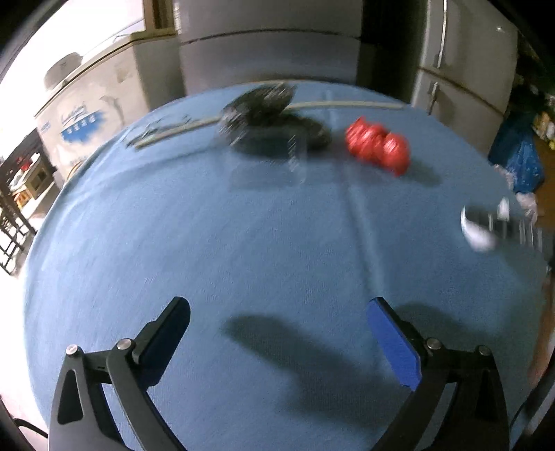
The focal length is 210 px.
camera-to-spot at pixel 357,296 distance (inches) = 5
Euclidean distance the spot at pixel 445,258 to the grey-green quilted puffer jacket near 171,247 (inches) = Can't see any grey-green quilted puffer jacket.
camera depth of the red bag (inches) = 7
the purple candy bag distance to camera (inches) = No purple candy bag in view.
